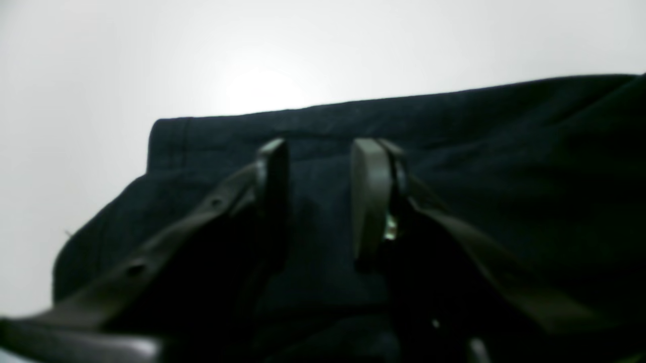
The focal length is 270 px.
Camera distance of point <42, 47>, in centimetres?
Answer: About 25.2 centimetres
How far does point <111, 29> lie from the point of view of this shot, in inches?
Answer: About 9.8 inches
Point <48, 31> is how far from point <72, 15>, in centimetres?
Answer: About 2.7 centimetres
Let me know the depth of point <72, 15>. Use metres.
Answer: About 0.267 metres
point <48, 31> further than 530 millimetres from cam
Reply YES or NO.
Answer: NO
